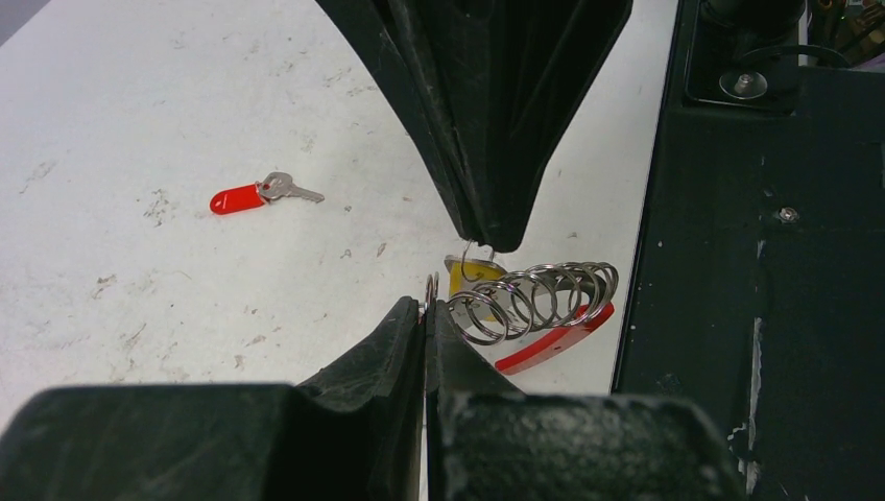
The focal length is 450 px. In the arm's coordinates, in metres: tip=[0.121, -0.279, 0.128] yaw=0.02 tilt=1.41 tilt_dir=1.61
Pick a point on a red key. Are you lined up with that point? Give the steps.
Red key: at (253, 196)
Where the gripper would land if lowered vertically: (461, 392)
Gap right in the picture ≈ -0.156 m
Gap up in the picture ≈ 0.147 m
Picture right, in the arm's axes = (cos(yaw), sin(yaw)) = (cos(0.02), sin(0.02)) = (1.000, 0.020)
Picture up, in the arm's axes = (-sin(yaw), cos(yaw)) = (-0.020, 1.000)
Move = gap right * picture right + gap up * picture up = -0.156 * (1.000, 0.020) + 0.147 * (-0.020, 1.000) = (-0.159, 0.144) m
Goal = tip + move = (0.121, -0.279) + (-0.159, 0.144) = (-0.038, -0.135) m
Distance to move = sqrt((-0.159)^2 + 0.144^2) = 0.215 m
Lined up (within 0.02 m)? 0.215 >= 0.02, so no
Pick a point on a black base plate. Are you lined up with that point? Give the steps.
Black base plate: at (751, 313)
Where the gripper would land if lowered vertically: (461, 392)
Gap right in the picture ≈ 0.162 m
Gap up in the picture ≈ 0.037 m
Picture right, in the arm's axes = (cos(yaw), sin(yaw)) = (cos(0.02), sin(0.02)) = (1.000, 0.020)
Picture up, in the arm's axes = (-sin(yaw), cos(yaw)) = (-0.020, 1.000)
Move = gap right * picture right + gap up * picture up = 0.162 * (1.000, 0.020) + 0.037 * (-0.020, 1.000) = (0.161, 0.040) m
Goal = tip + move = (0.121, -0.279) + (0.161, 0.040) = (0.282, -0.239) m
Distance to move = sqrt(0.161^2 + 0.040^2) = 0.166 m
Lined up (within 0.02 m)? 0.166 >= 0.02, so no
